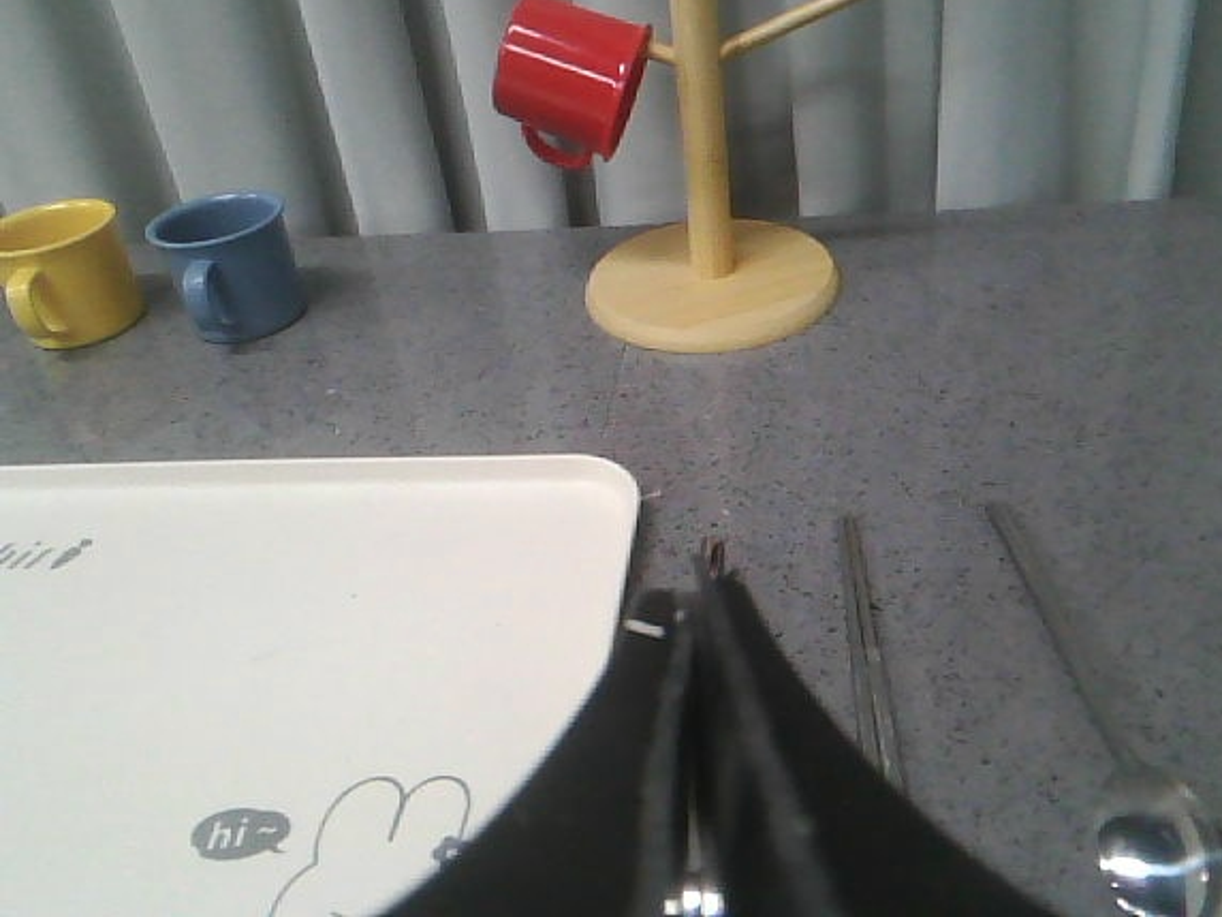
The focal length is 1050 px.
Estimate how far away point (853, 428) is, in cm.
49.4
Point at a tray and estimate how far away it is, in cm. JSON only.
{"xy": [287, 672], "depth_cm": 39.2}
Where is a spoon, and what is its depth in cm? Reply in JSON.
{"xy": [1165, 864], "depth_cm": 30.5}
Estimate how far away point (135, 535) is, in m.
0.463
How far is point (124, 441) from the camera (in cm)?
53.4
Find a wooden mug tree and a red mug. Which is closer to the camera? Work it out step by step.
Wooden mug tree: pixel (710, 285), depth ≈ 60.0 cm
Red mug: pixel (571, 63), depth ≈ 52.7 cm
Depths: 52.7 < 60.0
Closer: red mug
